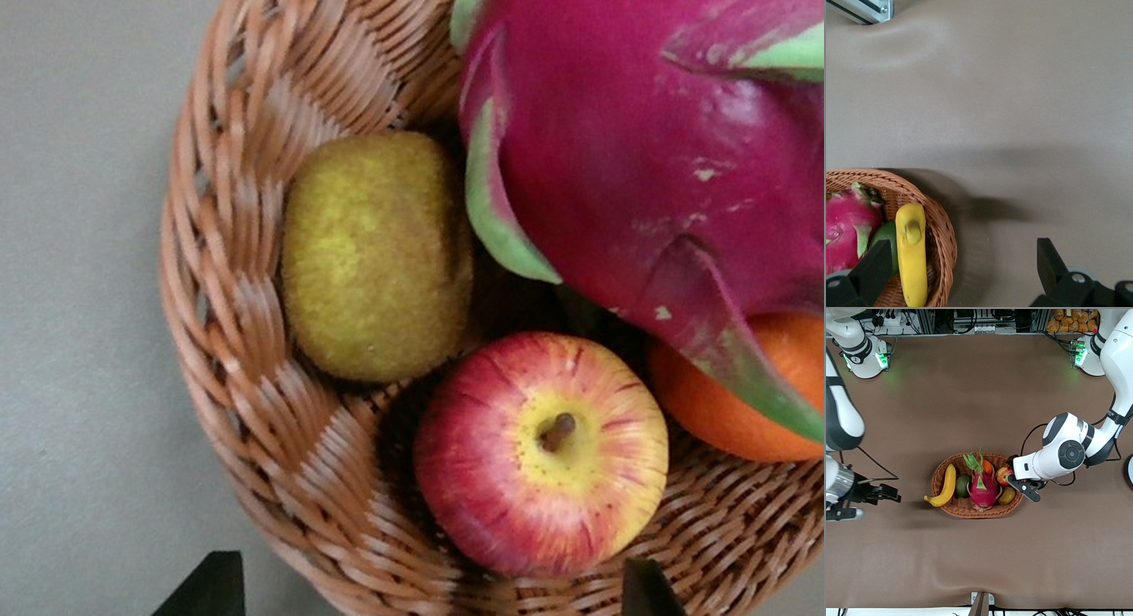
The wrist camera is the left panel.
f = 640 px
### Which direction, left or right, aligns the end effector with the kiwi-like fruit at x=377, y=255?
left

### Gripper-frame vertical error to the kiwi-like fruit at x=377, y=255? Report lengths in mm.
up by 86mm

